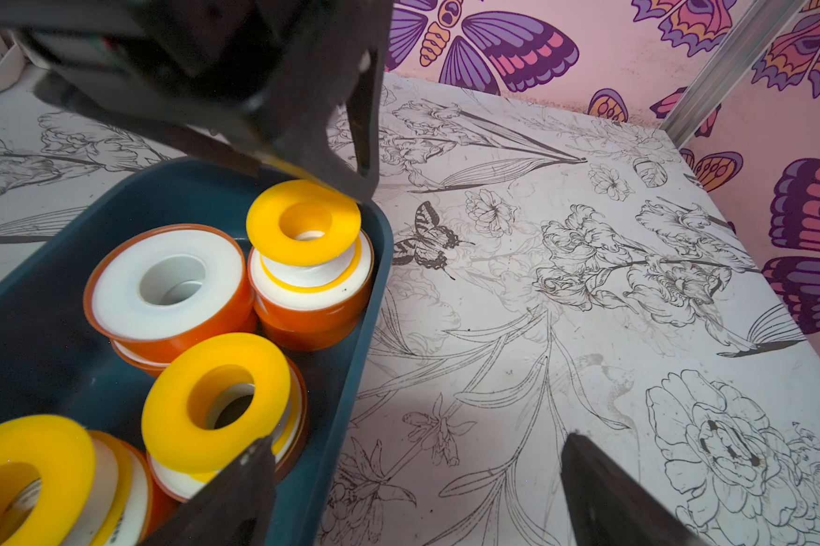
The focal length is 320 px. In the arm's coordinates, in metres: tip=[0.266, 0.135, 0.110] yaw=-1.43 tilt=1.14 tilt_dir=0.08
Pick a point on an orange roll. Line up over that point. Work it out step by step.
Orange roll: at (315, 316)
Where the gripper would land: (394, 498)
Offset right in the image ≈ -0.053 m
Offset up in the image ≈ 0.074 m
Image right, in the arm's axes = (cos(yaw), sin(yaw)) = (cos(-1.43), sin(-1.43)) = (0.140, -0.990)
Image up, in the arm's axes = (-sin(yaw), cos(yaw)) = (0.990, 0.140)
Move = offset right * image right + offset up * image up = -0.053 * (0.140, -0.990) + 0.074 * (0.990, 0.140) = (0.066, 0.063) m
Target = tip + move = (0.266, 0.135) + (0.066, 0.063) = (0.332, 0.198) m
Length of the move = sqrt(0.066^2 + 0.063^2) = 0.091 m
Already lined up (within 0.02 m)? 0.091 >= 0.02, so no
